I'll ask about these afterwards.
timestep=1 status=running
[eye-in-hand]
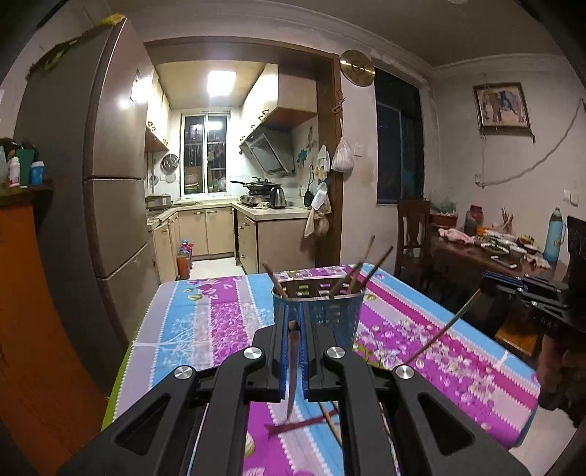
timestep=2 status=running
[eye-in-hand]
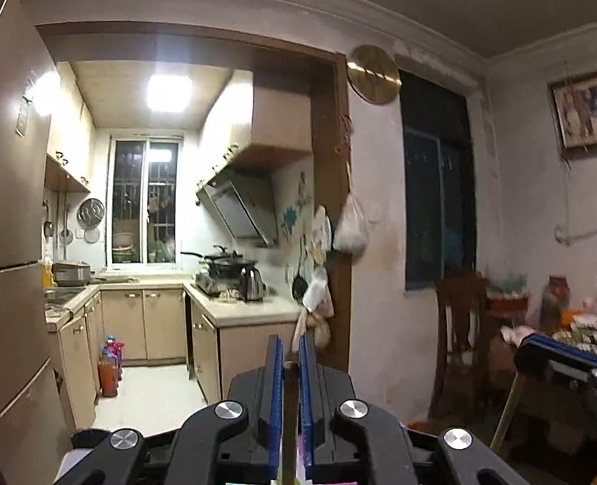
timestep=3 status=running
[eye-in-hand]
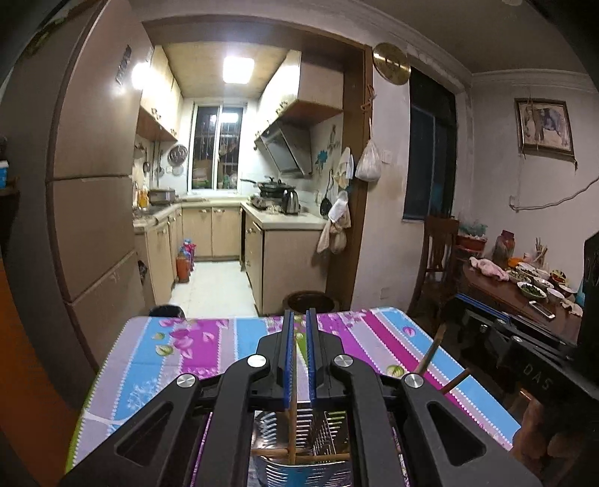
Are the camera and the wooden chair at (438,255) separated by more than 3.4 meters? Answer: No
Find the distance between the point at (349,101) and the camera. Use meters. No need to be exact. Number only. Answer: 1.3
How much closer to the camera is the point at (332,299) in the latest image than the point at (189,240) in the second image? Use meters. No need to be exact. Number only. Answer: 1.8
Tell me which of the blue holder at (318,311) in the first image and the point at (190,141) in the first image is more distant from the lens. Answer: point at (190,141) in the first image
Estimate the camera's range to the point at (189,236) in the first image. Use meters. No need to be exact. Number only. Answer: 2.9
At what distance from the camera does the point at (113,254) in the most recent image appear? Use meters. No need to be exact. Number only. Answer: 0.7
